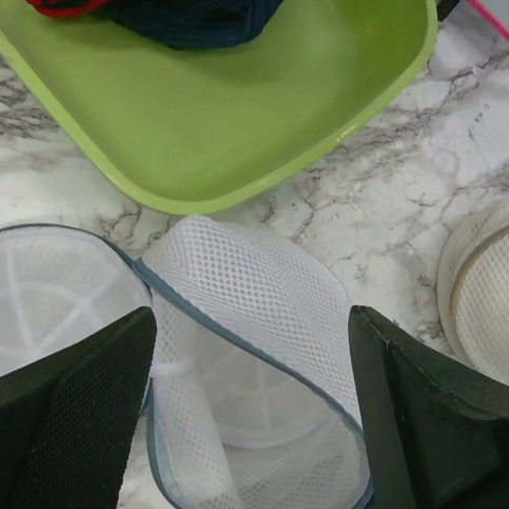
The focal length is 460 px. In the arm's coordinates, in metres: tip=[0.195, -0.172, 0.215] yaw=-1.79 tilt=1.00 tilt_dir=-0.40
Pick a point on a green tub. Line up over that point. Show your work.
Green tub: pixel (198, 124)
Spot straight below the gripper: (209, 313)
Offset right in the image: about 0.006 m (as if seen from straight overhead; perspective puts the point's pixel left of the landing spot)
Offset up in the image: about 0.145 m
Image right, in the arm's axes = (cos(yaw), sin(yaw)) = (cos(-1.79), sin(-1.79)) = (-0.217, -0.976)
Image up, in the arm's axes = (-sin(yaw), cos(yaw)) = (0.976, -0.217)
Move = offset right * image right + offset up * image up = 0.006 * (-0.217, -0.976) + 0.145 * (0.976, -0.217) = (0.140, -0.037) m
Target = tip + move = (0.195, -0.172) + (0.140, -0.037) = (0.335, -0.209) m
Distance to move = sqrt(0.140^2 + (-0.037)^2) = 0.145 m
Lined up already (within 0.02 m)? 0.145 >= 0.02, so no
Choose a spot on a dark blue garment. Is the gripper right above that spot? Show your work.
Dark blue garment: pixel (186, 23)
Spot straight below the gripper: (209, 313)
Offset right in the image: about -0.009 m
Offset up in the image: about 0.199 m
Image right, in the arm's axes = (cos(yaw), sin(yaw)) = (cos(-1.79), sin(-1.79)) = (-0.217, -0.976)
Image up, in the arm's axes = (-sin(yaw), cos(yaw)) = (0.976, -0.217)
Move = offset right * image right + offset up * image up = -0.009 * (-0.217, -0.976) + 0.199 * (0.976, -0.217) = (0.196, -0.034) m
Target = tip + move = (0.195, -0.172) + (0.196, -0.034) = (0.391, -0.206) m
Distance to move = sqrt(0.196^2 + (-0.034)^2) = 0.199 m
Lined up (within 0.02 m)? 0.199 >= 0.02, so no
